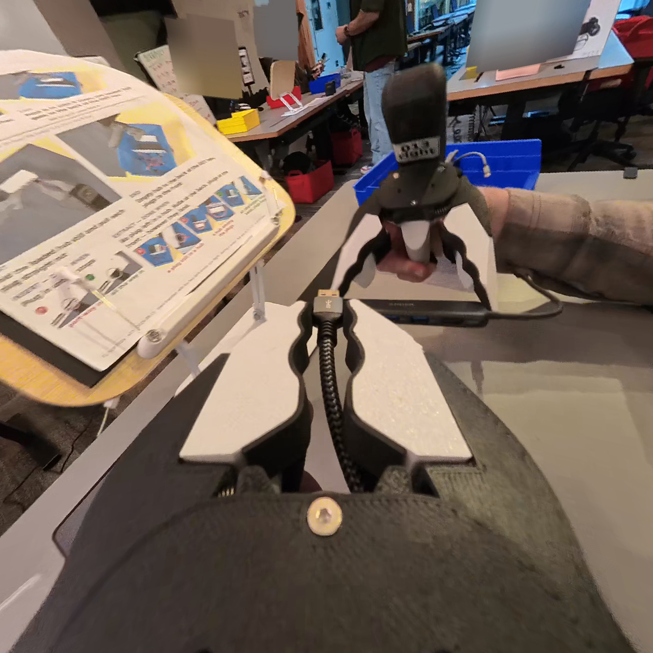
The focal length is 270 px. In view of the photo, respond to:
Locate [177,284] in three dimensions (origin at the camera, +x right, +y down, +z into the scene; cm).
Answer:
(-14.4, -4.1, 26.4)

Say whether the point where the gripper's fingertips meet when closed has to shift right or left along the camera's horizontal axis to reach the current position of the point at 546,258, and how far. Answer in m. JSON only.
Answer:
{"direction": "right", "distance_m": 0.246}

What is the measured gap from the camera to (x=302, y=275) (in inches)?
21.71

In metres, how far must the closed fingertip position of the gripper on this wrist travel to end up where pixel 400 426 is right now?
0.084

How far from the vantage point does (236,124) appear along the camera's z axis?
2.201 metres

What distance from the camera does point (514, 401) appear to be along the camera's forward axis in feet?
0.994

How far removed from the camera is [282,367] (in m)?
0.087

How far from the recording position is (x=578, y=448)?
26.2 centimetres

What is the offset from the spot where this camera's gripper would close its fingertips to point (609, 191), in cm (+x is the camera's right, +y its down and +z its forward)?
(53.4, -24.5, 37.5)

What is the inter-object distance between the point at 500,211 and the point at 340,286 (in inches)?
7.76

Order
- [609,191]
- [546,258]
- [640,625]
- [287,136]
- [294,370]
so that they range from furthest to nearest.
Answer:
[287,136]
[609,191]
[546,258]
[640,625]
[294,370]

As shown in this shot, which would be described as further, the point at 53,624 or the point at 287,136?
the point at 287,136

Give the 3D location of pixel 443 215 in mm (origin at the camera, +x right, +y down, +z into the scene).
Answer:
(106, -101, 249)

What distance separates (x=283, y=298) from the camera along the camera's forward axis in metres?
0.514

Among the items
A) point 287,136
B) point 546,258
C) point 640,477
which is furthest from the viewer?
point 287,136

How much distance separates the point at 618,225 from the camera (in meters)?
0.278

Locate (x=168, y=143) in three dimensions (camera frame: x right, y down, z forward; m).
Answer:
(-0.180, -0.210, 0.313)

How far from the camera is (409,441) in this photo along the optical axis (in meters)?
0.065

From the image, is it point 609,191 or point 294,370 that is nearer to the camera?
point 294,370

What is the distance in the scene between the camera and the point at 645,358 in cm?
30.4

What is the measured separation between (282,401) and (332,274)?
18.66 inches

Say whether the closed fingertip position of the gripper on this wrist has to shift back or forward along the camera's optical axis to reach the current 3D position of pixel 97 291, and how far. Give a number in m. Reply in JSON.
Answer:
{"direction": "forward", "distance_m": 0.092}

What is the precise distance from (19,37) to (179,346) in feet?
15.725

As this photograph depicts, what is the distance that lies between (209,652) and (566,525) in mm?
62

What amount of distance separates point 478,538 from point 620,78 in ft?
6.566

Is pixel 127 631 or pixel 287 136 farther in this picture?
pixel 287 136

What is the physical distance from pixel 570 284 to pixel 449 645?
1.364 feet
